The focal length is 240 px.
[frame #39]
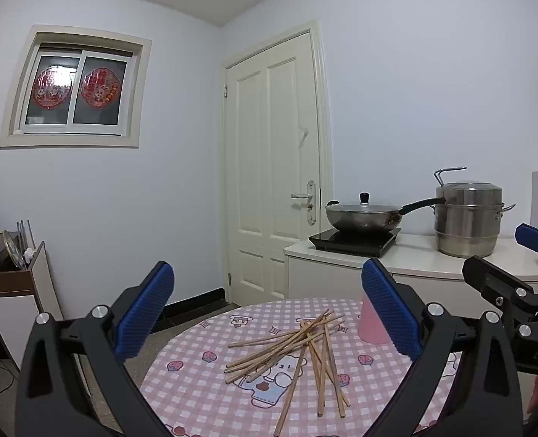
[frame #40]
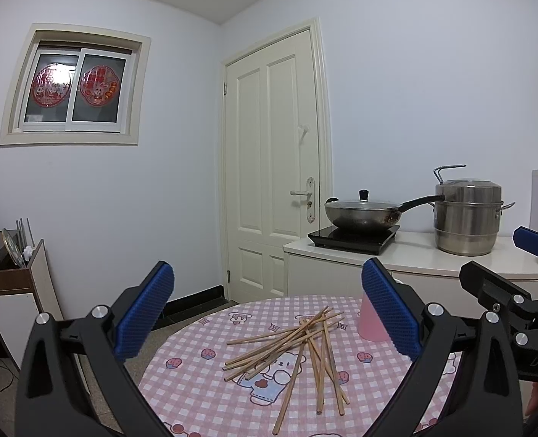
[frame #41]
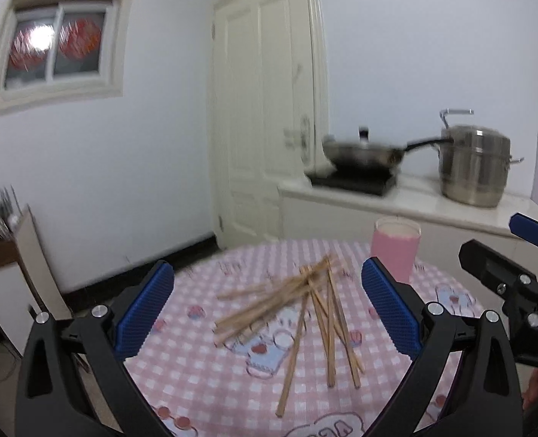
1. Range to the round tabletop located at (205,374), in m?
Looks like 0.230 metres.
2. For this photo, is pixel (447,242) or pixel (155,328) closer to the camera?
The nearer one is pixel (155,328).
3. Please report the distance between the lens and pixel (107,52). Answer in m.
Approximately 0.966 metres.
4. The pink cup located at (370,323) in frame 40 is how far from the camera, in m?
Its depth is about 0.381 metres.
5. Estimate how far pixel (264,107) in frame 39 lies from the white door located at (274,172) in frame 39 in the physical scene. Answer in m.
0.466 metres
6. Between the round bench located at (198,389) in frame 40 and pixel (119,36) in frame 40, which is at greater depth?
Pixel (119,36) in frame 40 is the more distant one.
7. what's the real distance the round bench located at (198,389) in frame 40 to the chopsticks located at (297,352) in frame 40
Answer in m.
About 0.187 metres, straight-line.
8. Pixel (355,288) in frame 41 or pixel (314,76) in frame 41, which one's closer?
The nearer one is pixel (355,288) in frame 41.
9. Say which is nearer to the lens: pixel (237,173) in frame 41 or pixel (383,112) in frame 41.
That would be pixel (383,112) in frame 41.
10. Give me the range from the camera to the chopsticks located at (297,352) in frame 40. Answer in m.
About 0.377 metres.
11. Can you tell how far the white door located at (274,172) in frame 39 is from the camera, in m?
1.479 metres from the camera.
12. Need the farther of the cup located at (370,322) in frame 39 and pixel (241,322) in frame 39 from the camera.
That would be pixel (241,322) in frame 39.
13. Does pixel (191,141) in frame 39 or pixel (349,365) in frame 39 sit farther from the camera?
Pixel (191,141) in frame 39 lies farther out.
